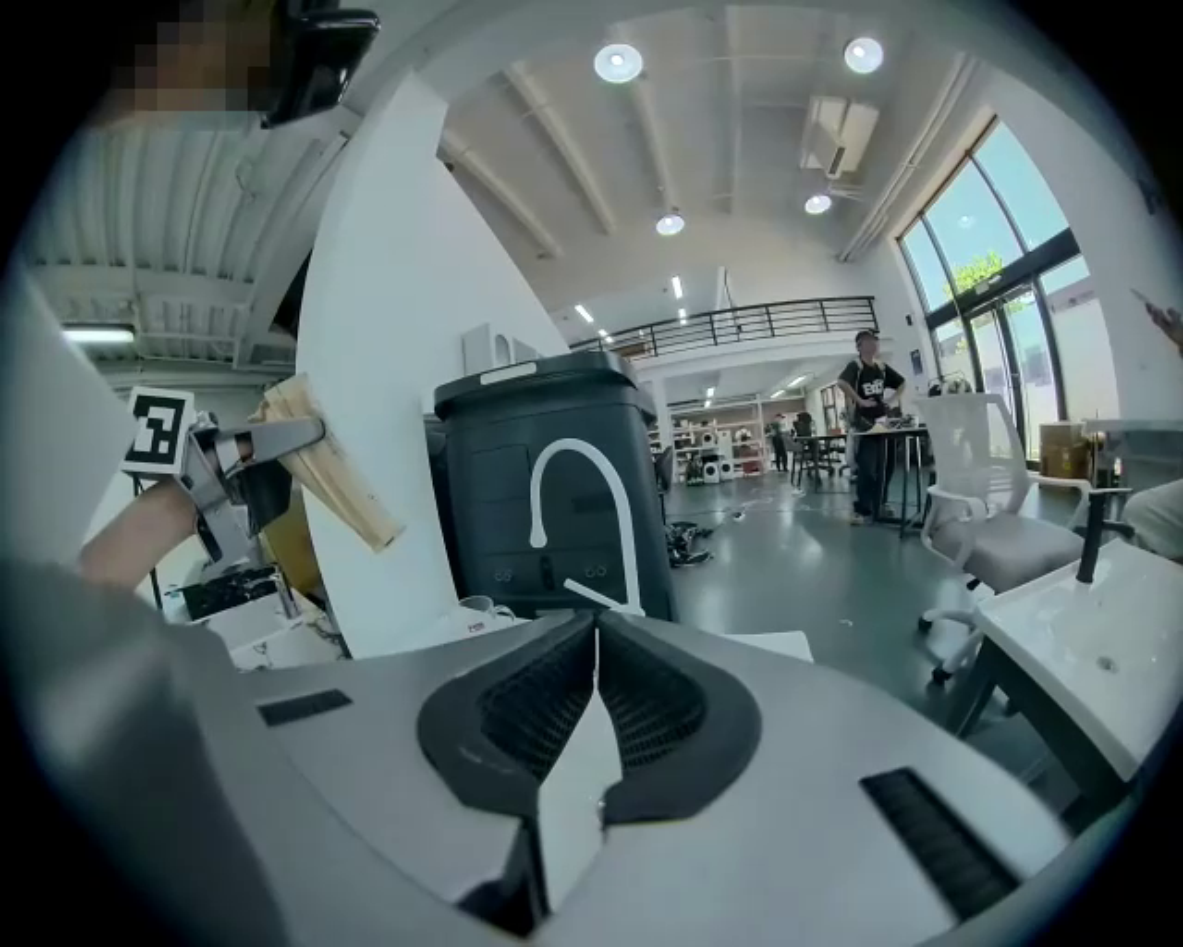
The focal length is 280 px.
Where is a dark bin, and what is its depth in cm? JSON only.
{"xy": [503, 415], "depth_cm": 61.4}
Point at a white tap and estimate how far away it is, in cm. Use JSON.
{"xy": [577, 444], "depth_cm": 36.4}
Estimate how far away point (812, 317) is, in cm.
405.2
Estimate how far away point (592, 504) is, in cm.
61.4
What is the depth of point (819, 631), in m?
0.932
